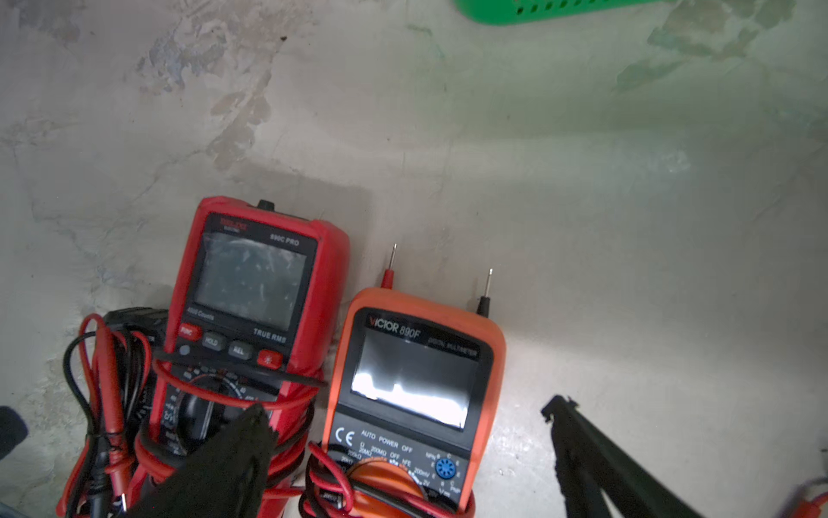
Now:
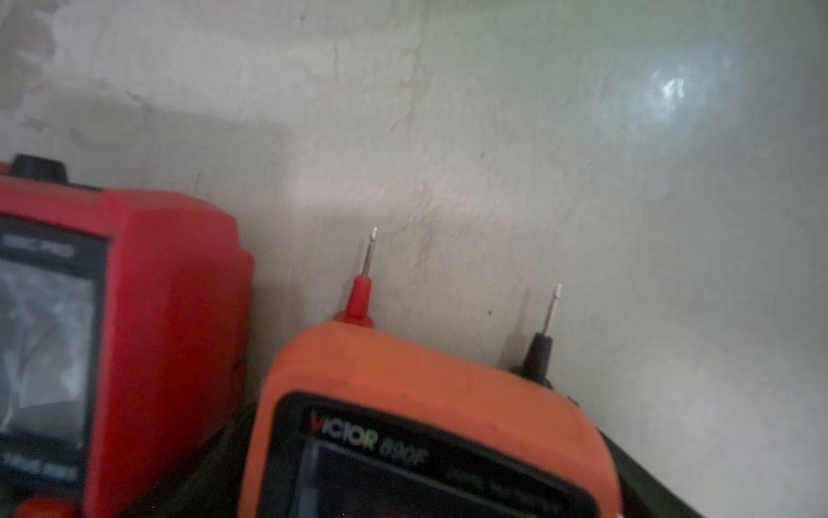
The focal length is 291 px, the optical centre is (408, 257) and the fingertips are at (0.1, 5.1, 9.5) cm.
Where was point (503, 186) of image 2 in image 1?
[488, 230]
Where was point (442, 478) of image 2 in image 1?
[426, 343]
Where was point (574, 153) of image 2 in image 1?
[526, 215]
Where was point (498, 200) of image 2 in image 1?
[485, 237]
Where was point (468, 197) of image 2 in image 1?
[469, 234]
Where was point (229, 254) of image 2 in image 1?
[346, 252]
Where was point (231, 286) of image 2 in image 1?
[343, 267]
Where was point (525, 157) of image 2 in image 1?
[499, 216]
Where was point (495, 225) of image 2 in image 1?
[482, 251]
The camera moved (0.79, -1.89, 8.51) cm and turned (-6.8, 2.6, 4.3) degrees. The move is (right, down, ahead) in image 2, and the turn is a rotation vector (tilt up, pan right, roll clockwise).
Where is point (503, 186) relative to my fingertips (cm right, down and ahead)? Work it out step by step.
Same point in image 1: (488, 230)
Lens distortion: small
With the camera's turn undone = (488, 230) rotated by (6.8, -2.6, -4.3) degrees = (472, 190)
Parallax in x = 472 - 503 = -31 px
Pixels from centre = 472 - 408 = 64 px
Depth = (focal length × move right - pixels from centre × move ahead) / parallax = (291 × 0.79 - 64 × 8.51) / (-31) = (229.89 - 544.64) / (-31) = -314.75 / (-31) = 10.2 cm
Right of the camera ≈ 3.4 cm
Down from the camera ≈ -2.3 cm
Offset = (right, down, depth) - fingertips = (3.4, -2.3, 10.2) - (0.1, 5.1, 9.5) = (3.3, -7.4, 0.7) cm
Would the fingertips close on that exact spot? no
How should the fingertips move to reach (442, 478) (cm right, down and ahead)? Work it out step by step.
Same point in image 1: (426, 343)
Lens distortion: small
With the camera's turn undone = (426, 343) rotated by (6.8, -2.6, -4.3) degrees = (417, 305)
Parallax in y = 305 - 478 = -173 px
Pixels from centre = 305 - 257 = 48 px
Depth = (focal length × move down - pixels from centre × move ahead) / parallax = (291 × (-1.89) - 48 × 8.51) / (-173) = (-549.99 - 408.48) / (-173) = -958.47 / (-173) = 5.5 cm
Right of the camera ≈ 0.7 cm
Down from the camera ≈ 3.9 cm
Offset = (right, down, depth) - fingertips = (0.7, 3.9, 5.5) - (0.1, 5.1, 9.5) = (0.6, -1.2, -4.0) cm
Would the fingertips close on that exact spot? no
